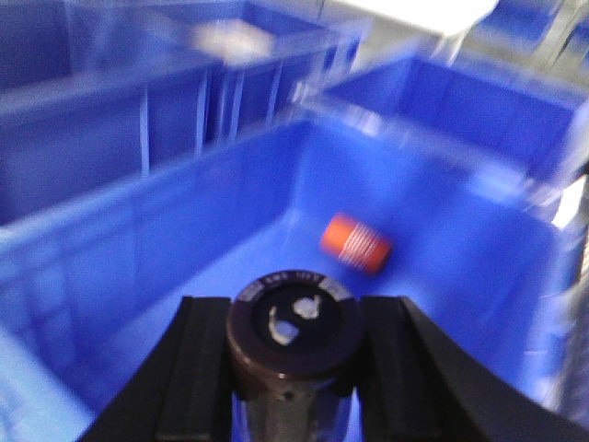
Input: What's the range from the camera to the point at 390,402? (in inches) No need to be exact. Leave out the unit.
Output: 3
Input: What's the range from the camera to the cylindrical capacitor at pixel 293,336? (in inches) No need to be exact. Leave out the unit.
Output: 4
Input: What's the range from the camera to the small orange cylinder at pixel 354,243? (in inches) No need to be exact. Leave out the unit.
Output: 21
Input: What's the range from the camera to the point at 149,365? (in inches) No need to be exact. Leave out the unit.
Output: 3
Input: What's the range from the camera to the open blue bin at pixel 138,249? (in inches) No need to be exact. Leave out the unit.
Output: 16
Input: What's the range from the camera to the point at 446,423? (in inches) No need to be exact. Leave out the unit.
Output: 3
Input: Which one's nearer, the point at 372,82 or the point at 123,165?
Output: point at 123,165
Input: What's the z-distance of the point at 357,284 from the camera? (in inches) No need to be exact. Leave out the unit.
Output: 21
